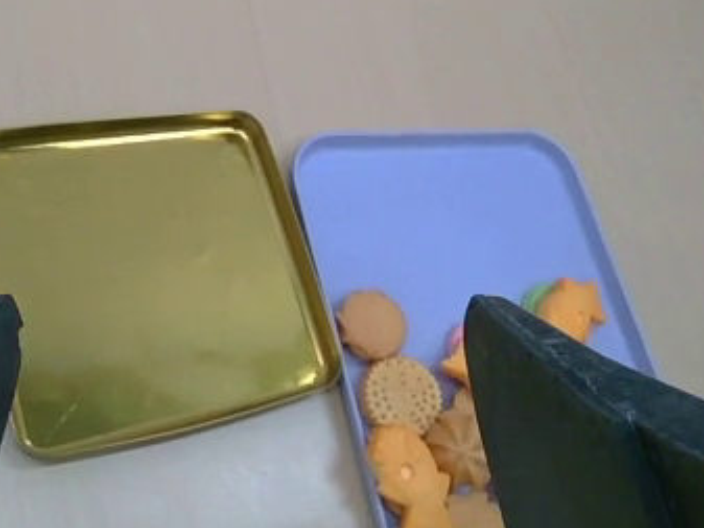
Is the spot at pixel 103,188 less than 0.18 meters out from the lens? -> no
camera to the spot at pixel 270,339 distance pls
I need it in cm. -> 44.6 centimeters
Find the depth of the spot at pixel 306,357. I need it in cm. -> 45.1 centimeters
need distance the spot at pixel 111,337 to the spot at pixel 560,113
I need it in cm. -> 38.0 centimeters
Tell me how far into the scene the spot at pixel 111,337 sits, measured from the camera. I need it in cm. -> 40.8 centimeters
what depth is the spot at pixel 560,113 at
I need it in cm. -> 62.1 centimeters
